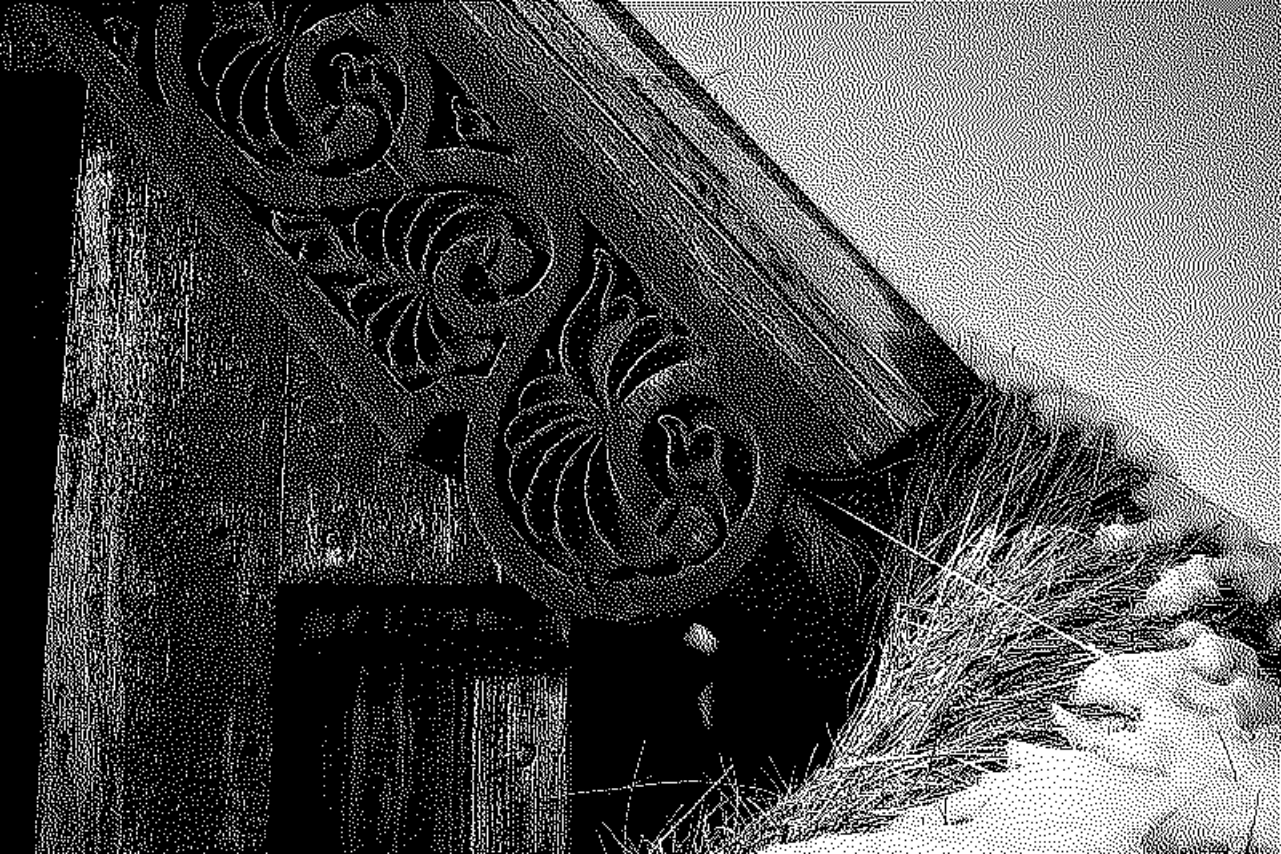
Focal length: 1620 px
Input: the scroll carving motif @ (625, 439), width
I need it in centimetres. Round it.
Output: 30 centimetres.
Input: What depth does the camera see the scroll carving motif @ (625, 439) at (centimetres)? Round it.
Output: 197 centimetres.
